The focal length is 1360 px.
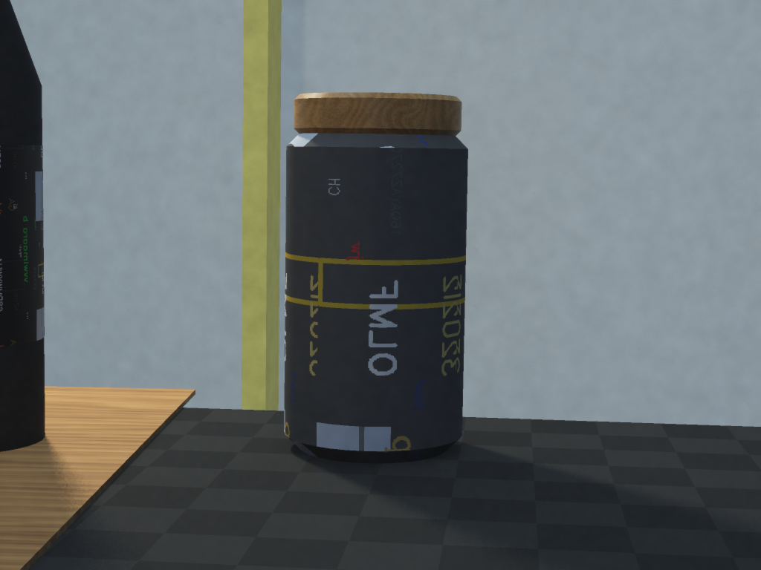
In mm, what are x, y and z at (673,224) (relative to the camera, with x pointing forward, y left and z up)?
(3517, -758, 157)

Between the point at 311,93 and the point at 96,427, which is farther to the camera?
the point at 96,427

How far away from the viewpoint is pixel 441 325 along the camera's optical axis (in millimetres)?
511

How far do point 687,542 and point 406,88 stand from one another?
3.374 meters

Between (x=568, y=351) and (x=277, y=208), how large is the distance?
3.075ft

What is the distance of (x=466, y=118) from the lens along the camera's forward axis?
3.680 m

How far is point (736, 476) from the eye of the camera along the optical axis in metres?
0.499

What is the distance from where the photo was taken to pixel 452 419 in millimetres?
521

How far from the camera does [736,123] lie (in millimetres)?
3442

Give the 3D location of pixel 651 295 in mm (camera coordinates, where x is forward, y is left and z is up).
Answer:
(3552, -708, -28)

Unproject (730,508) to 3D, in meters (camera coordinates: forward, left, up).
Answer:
(0.454, -0.117, -0.075)

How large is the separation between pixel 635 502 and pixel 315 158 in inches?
6.64

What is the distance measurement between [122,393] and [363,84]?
10.479 ft

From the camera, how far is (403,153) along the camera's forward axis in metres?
0.495

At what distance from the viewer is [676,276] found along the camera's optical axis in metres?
3.526

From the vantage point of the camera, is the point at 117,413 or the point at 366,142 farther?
the point at 117,413

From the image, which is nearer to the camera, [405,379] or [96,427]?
[405,379]

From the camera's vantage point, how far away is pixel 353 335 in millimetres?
501

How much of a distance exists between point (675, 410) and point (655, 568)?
3255 mm

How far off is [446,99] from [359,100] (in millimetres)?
35

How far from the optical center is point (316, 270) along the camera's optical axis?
19.90 inches
